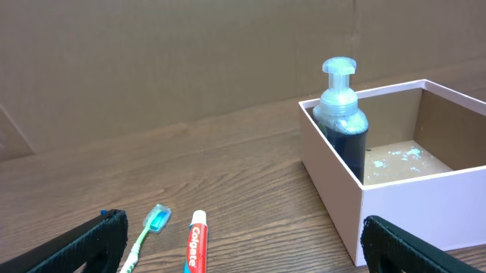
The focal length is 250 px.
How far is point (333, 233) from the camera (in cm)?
27.5
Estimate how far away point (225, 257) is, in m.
0.272
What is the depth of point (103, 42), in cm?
49.8
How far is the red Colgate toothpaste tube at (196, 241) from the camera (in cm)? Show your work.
Physical span ≈ 2.0 cm
Edges: (189, 241), (207, 242)
Span in pixels = √((207 − 189)² + (242 − 241)²) = 18 px
Depth = focal length × physical span / span in pixels = 250 × 2.0 / 18 = 27.8 cm
